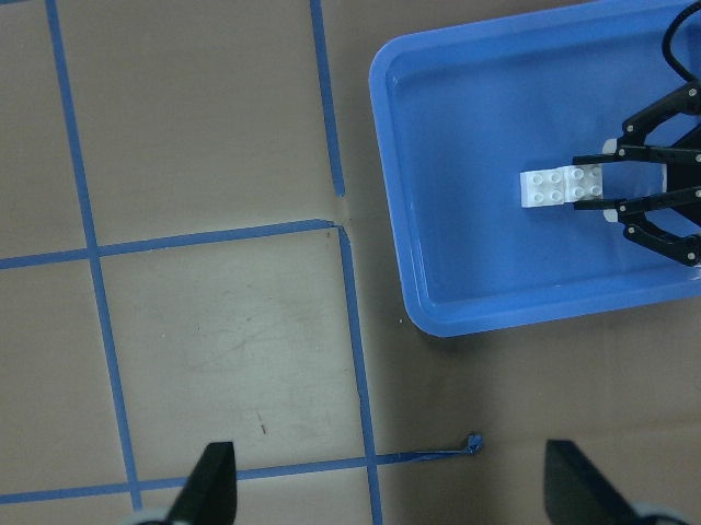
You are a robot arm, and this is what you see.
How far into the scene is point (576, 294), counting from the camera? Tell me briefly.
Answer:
In this image, the depth of point (576, 294) is roughly 46.4 cm.
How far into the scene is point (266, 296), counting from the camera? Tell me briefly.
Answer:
In this image, the depth of point (266, 296) is roughly 48.7 cm.
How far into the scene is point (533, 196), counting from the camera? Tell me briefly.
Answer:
In this image, the depth of point (533, 196) is roughly 45.1 cm.
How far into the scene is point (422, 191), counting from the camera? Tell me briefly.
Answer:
In this image, the depth of point (422, 191) is roughly 47.3 cm.
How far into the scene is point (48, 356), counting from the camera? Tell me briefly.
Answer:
In this image, the depth of point (48, 356) is roughly 49.6 cm.
